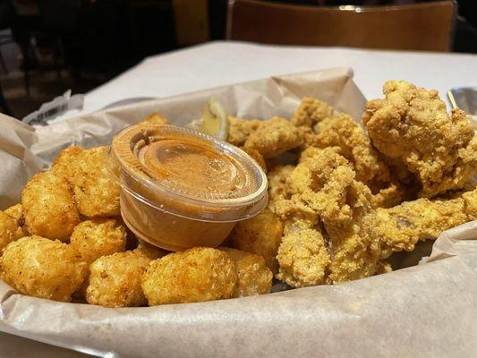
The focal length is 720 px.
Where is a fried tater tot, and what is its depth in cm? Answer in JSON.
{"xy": [190, 277], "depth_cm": 27.1}
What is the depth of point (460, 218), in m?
0.303
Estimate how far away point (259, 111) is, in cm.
41.4
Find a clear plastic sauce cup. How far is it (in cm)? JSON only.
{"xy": [184, 184], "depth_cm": 29.2}
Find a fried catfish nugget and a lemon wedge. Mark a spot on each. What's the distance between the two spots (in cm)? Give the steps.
Fried catfish nugget: pixel (339, 212), depth ~ 29.3 cm
Lemon wedge: pixel (214, 120), depth ~ 37.9 cm
Difference in the image plane ~ 7.0 cm
Depth difference = 37.9 - 29.3 = 8.6 cm
Total distance = sqrt(difference in the image plane**2 + depth difference**2) = sqrt(7.0**2 + 8.6**2) = 11.1 cm
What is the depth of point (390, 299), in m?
0.260
